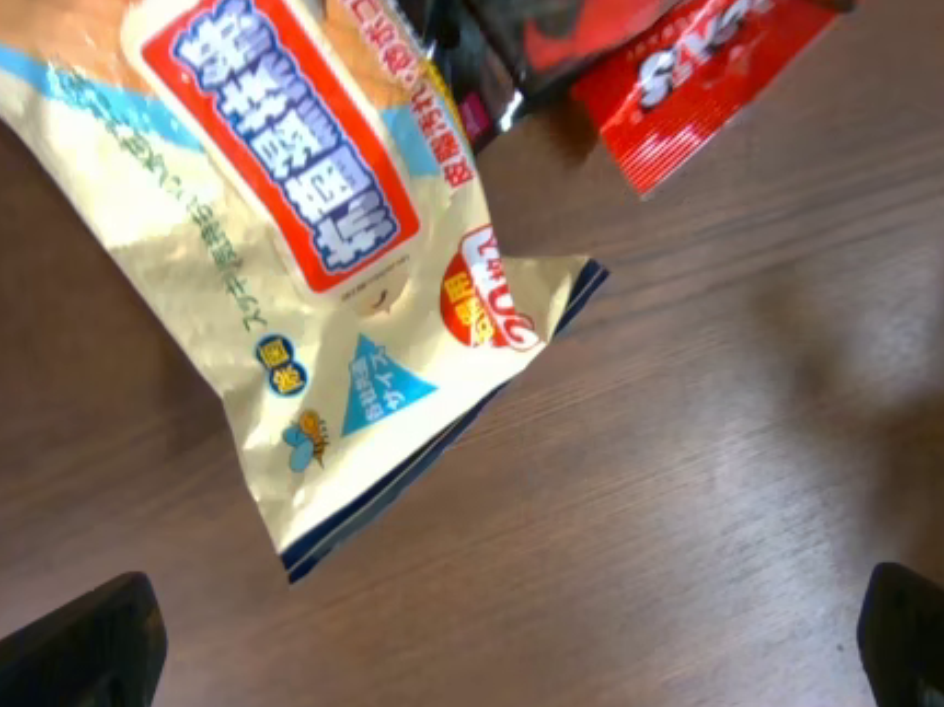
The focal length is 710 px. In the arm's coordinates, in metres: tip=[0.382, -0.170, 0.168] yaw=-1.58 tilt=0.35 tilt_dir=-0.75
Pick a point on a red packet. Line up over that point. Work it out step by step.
Red packet: pixel (662, 93)
Going straight down, the gripper lands at: (417, 391)
Offset right in the picture: about 0.088 m
Offset up in the picture: about 0.092 m
Picture right, in the arm's axes = (cos(yaw), sin(yaw)) = (cos(-1.58), sin(-1.58)) = (-0.009, -1.000)
Picture up, in the arm's axes = (-sin(yaw), cos(yaw)) = (1.000, -0.009)
Move = offset right * picture right + offset up * picture up = 0.088 * (-0.009, -1.000) + 0.092 * (1.000, -0.009) = (0.091, -0.089) m
Target = tip + move = (0.382, -0.170) + (0.091, -0.089) = (0.473, -0.259) m
Distance to move = sqrt(0.091^2 + (-0.089)^2) = 0.127 m
Lined up already (within 0.02 m)? 0.127 >= 0.02, so no
